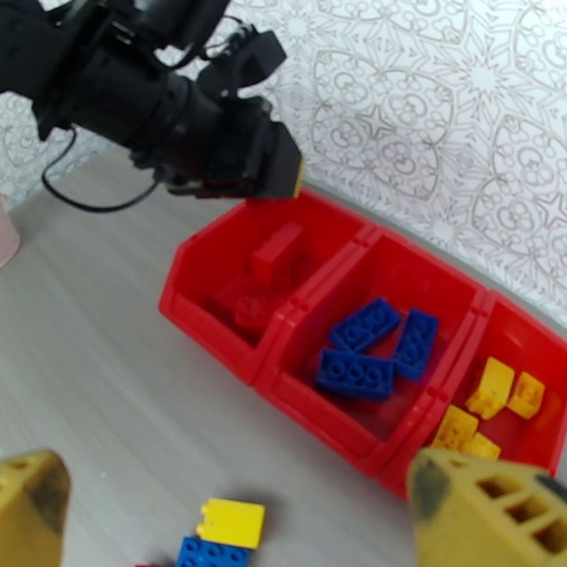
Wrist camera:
In the gripper's camera frame, the direction toward the yellow brick located at (231, 522) is down.
Counting only the direction the gripper points, the yellow brick located at (231, 522) is ahead of the jaw tips by 3 in.
With respect to the gripper tips, the lateral displacement of the blue lego brick located at (377, 320) is 5 in to the right.
Measured at the fingertips, my distance to the small blue studded plastic brick located at (351, 375) is 10 in.
The fingertips would come level with the blue lego brick located at (377, 320) after a forward move of 9 in.
